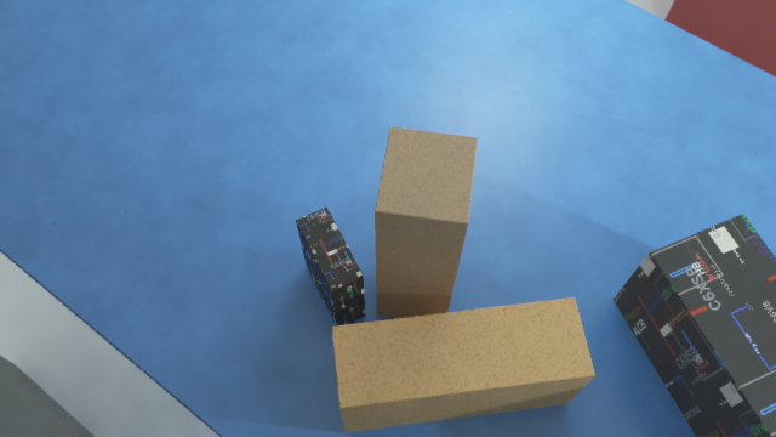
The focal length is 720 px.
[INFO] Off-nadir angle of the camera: 27°
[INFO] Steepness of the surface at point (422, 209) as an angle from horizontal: 0°
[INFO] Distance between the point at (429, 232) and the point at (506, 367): 16 cm
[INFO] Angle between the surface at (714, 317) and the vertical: 90°
